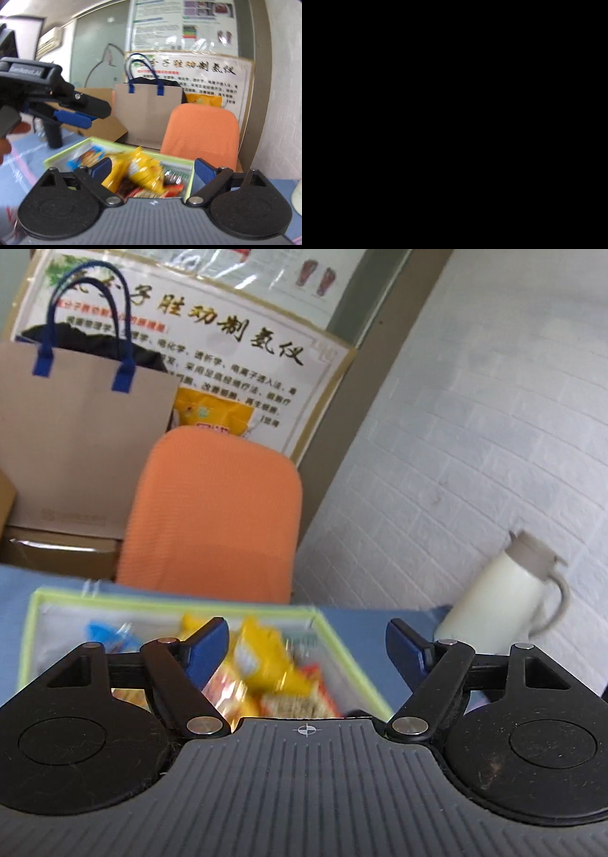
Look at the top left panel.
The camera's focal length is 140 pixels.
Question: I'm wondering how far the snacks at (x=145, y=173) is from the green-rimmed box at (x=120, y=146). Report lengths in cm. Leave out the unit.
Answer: 12.2

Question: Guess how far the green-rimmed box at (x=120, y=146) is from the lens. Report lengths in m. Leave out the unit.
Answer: 0.329

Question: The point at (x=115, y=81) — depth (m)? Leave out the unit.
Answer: 1.173

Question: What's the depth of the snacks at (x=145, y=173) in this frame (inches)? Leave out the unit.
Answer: 9.1

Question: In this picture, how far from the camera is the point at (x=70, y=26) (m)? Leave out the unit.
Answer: 1.223

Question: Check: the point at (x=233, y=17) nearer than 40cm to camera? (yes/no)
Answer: No.

